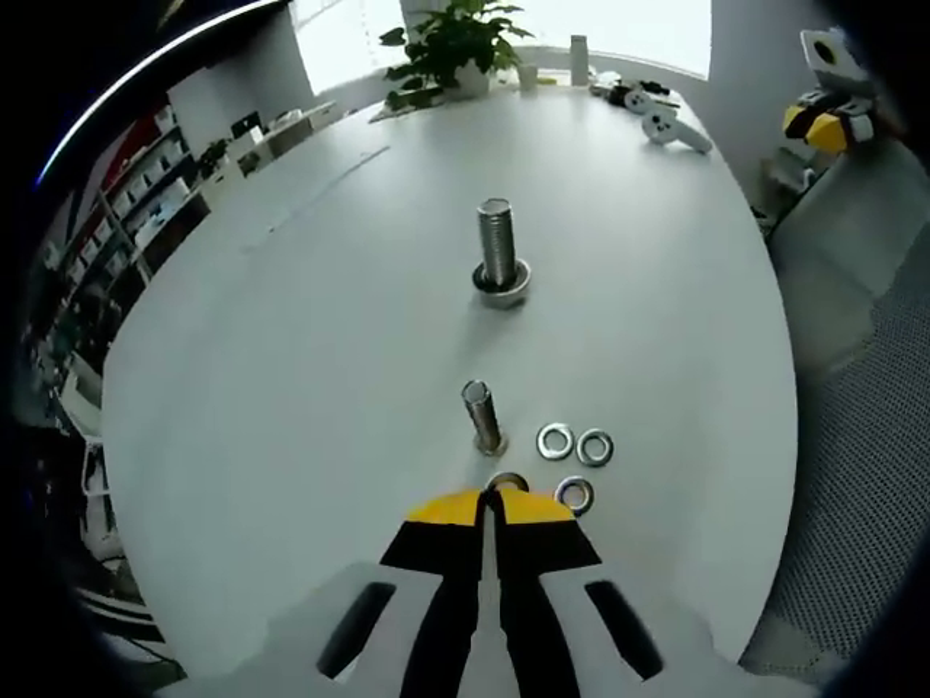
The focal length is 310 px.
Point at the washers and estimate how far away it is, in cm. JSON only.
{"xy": [547, 452], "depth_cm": 14.3}
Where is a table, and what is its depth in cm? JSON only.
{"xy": [291, 364], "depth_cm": 19.5}
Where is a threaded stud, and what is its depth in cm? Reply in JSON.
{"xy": [481, 418], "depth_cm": 11.2}
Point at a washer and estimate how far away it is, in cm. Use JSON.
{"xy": [506, 479], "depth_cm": 13.8}
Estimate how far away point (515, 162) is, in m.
0.32
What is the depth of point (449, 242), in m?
0.24
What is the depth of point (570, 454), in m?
0.14
